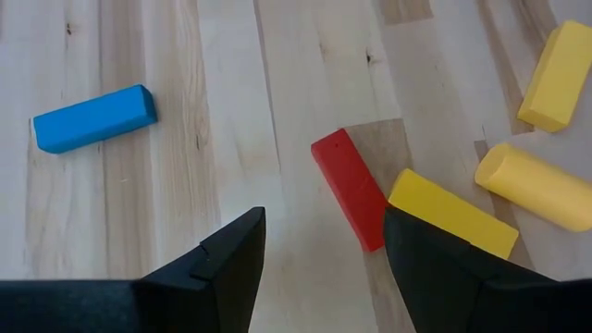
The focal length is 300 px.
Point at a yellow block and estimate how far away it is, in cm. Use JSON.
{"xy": [451, 215], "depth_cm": 17.8}
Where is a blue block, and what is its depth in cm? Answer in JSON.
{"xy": [92, 117], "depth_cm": 19.9}
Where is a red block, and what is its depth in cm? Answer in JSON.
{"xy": [349, 189], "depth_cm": 18.4}
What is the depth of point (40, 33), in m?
0.23
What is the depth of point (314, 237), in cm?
19.2
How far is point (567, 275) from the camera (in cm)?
18.2
